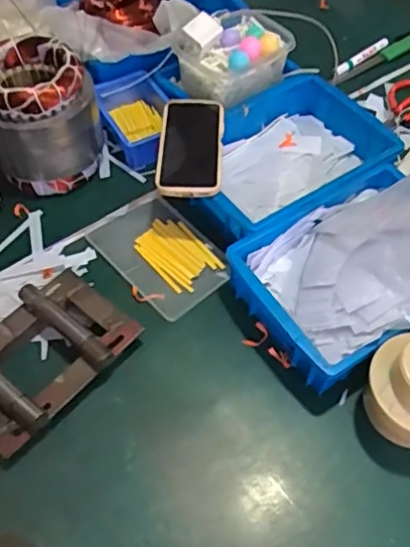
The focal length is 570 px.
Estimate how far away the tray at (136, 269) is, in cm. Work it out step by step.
Edge pixels: (117, 215), (201, 302)
Actual size ≈ 16.0 cm
Size in the image = √((201 - 117)² + (302 - 215)²) = 121 px
Depth = focal length × actual size / size in the image = 570 × 16.0 / 121 = 75.4 cm
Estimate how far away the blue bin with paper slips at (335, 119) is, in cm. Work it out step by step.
Edge pixels: (197, 206), (370, 113)
Actual size ≈ 27.7 cm
Size in the image = √((370 - 197)² + (206 - 113)²) = 196 px
Depth = focal length × actual size / size in the image = 570 × 27.7 / 196 = 80.6 cm
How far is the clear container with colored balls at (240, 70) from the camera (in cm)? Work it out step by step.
Edge pixels: (171, 46), (295, 46)
Actual size ≈ 18.4 cm
Size in the image = 295 - 171 = 124 px
Depth = focal length × actual size / size in the image = 570 × 18.4 / 124 = 84.6 cm
